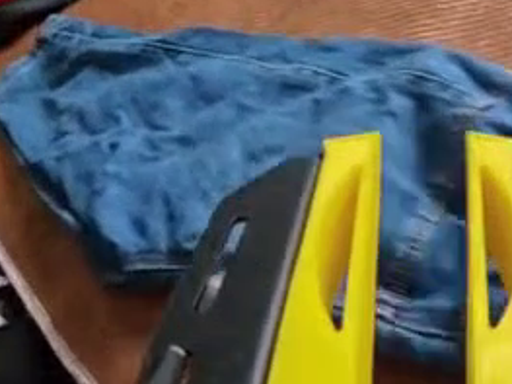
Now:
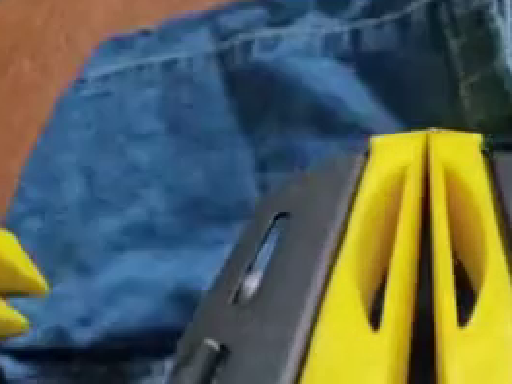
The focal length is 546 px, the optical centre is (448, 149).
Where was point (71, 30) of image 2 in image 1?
[193, 25]
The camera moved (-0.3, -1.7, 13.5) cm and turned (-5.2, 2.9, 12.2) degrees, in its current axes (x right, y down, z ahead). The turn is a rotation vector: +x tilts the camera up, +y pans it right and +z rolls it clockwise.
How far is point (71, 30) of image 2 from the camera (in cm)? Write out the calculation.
Same point in image 1: (193, 25)
Lens distortion: too large to triangulate
Depth by eye ≈ 46.4 cm
